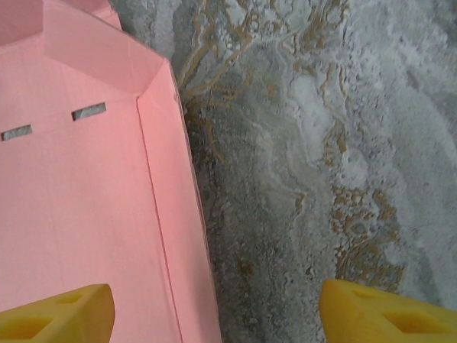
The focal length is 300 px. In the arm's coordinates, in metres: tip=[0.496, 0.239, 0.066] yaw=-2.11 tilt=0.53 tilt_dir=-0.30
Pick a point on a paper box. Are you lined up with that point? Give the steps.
Paper box: at (82, 200)
Spot straight below the gripper: (230, 267)
Error right in the picture ≈ -0.074 m
Error up in the picture ≈ 0.033 m
Picture right, in the arm's axes = (cos(yaw), sin(yaw)) = (cos(-2.11), sin(-2.11)) = (-0.513, -0.858)
Picture up, in the arm's axes = (-sin(yaw), cos(yaw)) = (0.858, -0.513)
Move = error right × picture right + error up × picture up = -0.074 × (-0.513, -0.858) + 0.033 × (0.858, -0.513) = (0.066, 0.047) m
Goal = tip + move = (0.496, 0.239) + (0.066, 0.047) = (0.562, 0.286) m
Distance to move = √(0.066² + 0.047²) = 0.081 m
Lined up (within 0.02 m)? 0.081 ≥ 0.02, so no
